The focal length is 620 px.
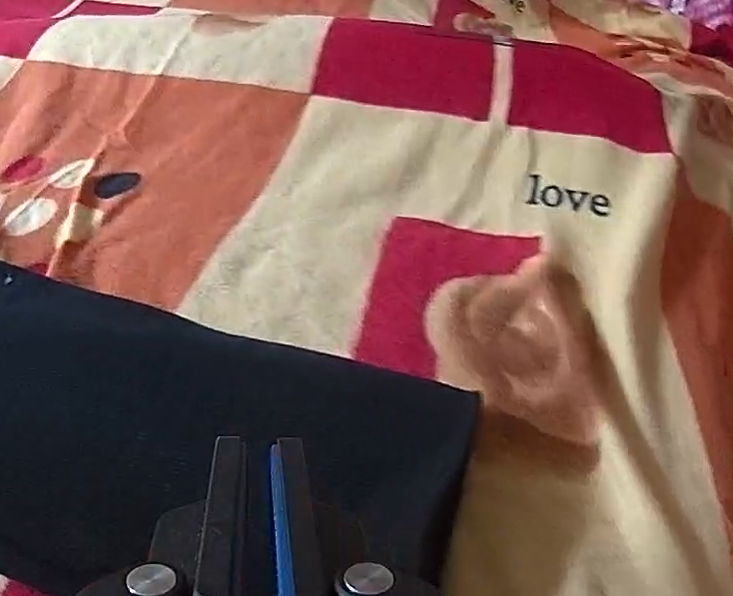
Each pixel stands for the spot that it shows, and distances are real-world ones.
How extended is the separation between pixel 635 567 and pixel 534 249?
0.185m

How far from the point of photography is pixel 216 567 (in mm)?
79

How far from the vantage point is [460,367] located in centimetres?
25.7

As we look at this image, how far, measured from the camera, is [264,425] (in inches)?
7.50

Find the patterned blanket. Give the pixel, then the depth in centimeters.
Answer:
(346,154), 38.7 centimeters

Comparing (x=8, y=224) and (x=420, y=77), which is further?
(x=420, y=77)

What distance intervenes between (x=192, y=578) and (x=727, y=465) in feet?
0.788

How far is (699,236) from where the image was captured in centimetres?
36.9

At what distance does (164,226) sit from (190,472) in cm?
17.6

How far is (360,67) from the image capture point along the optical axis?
0.423 metres

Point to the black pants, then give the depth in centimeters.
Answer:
(46, 383), 19.8 centimeters

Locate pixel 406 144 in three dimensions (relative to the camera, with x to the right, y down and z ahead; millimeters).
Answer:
(28, -99, 393)

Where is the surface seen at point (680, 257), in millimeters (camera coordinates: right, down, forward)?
(195, -25, 344)

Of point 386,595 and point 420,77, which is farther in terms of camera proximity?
point 420,77

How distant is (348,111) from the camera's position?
40.7cm

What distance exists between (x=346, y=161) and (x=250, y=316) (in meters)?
0.152

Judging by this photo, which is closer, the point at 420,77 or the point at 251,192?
the point at 251,192

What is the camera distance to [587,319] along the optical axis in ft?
0.933

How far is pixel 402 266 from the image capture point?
0.312 meters
